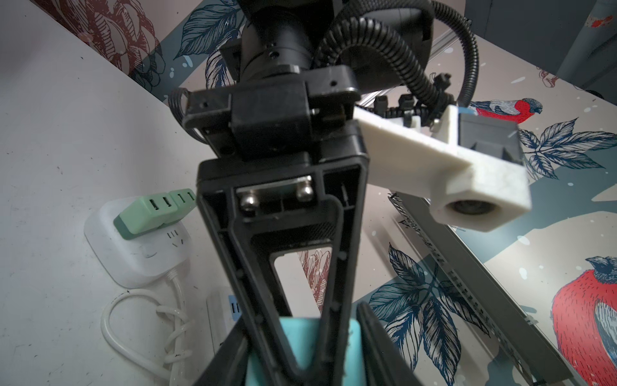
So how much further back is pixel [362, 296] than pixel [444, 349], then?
12 centimeters

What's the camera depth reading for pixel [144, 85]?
55 centimeters

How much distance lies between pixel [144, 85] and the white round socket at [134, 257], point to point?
50 centimeters

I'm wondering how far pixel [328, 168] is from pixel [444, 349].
67 centimeters

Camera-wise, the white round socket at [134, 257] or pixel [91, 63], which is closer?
the white round socket at [134, 257]

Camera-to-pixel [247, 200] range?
8 centimeters

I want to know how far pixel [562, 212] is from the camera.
53 centimeters

